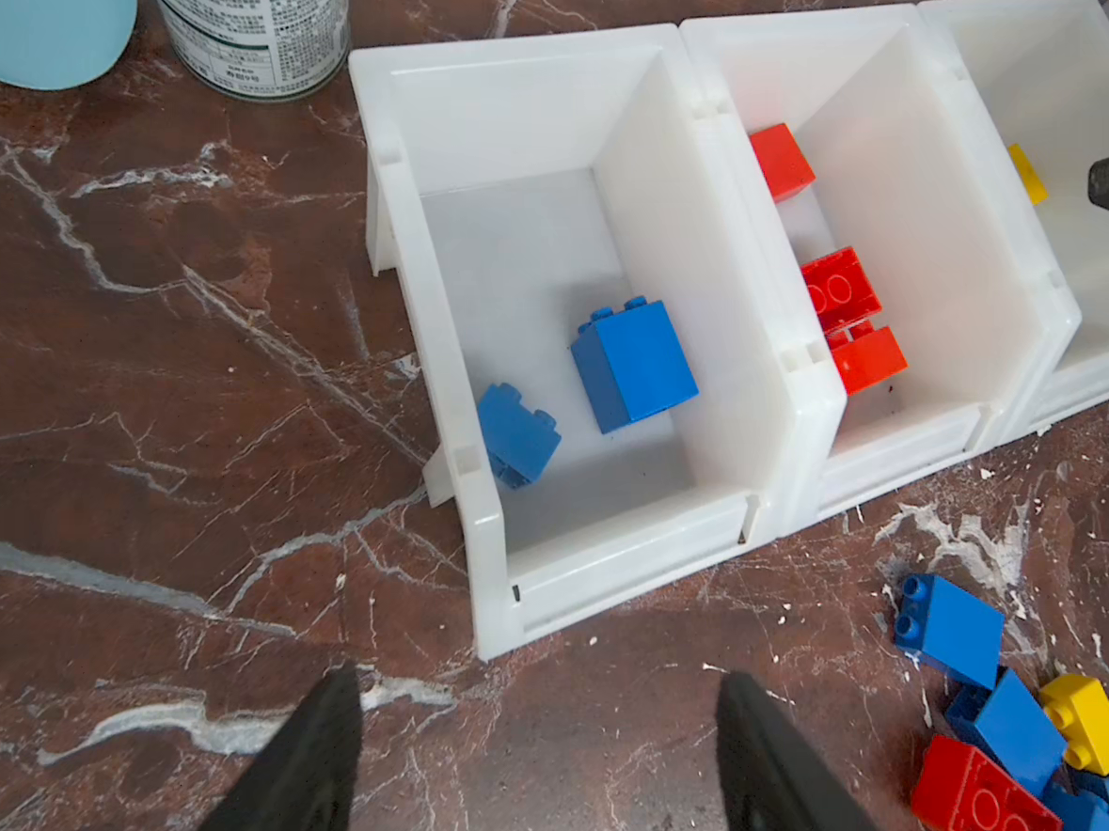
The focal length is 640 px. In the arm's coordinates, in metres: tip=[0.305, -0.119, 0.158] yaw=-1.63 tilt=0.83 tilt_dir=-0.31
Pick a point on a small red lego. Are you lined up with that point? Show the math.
Small red lego: pixel (845, 301)
Going straight down, the gripper lands at: (422, 634)
Offset right in the image ≈ 0.181 m
Offset up in the image ≈ 0.128 m
Image right, in the arm's axes = (cos(yaw), sin(yaw)) = (cos(-1.63), sin(-1.63)) = (-0.059, -0.998)
Image up, in the arm's axes = (-sin(yaw), cos(yaw)) = (0.998, -0.059)
Move = offset right * image right + offset up * image up = 0.181 * (-0.059, -0.998) + 0.128 * (0.998, -0.059) = (0.117, -0.188) m
Goal = tip + move = (0.305, -0.119) + (0.117, -0.188) = (0.422, -0.307) m
Distance to move = sqrt(0.117^2 + (-0.188)^2) = 0.221 m
Lined up (within 0.02 m)? 0.221 >= 0.02, so no
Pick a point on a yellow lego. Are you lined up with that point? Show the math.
Yellow lego: pixel (1077, 705)
Going straight down, the gripper lands at: (422, 634)
Offset right in the image ≈ 0.286 m
Offset up in the image ≈ -0.034 m
Image right, in the arm's axes = (cos(yaw), sin(yaw)) = (cos(-1.63), sin(-1.63)) = (-0.059, -0.998)
Image up, in the arm's axes = (-sin(yaw), cos(yaw)) = (0.998, -0.059)
Move = offset right * image right + offset up * image up = 0.286 * (-0.059, -0.998) + (-0.034) * (0.998, -0.059) = (-0.051, -0.283) m
Goal = tip + move = (0.305, -0.119) + (-0.051, -0.283) = (0.254, -0.402) m
Distance to move = sqrt((-0.051)^2 + (-0.283)^2) = 0.288 m
Lined up (within 0.02 m)? 0.288 >= 0.02, so no
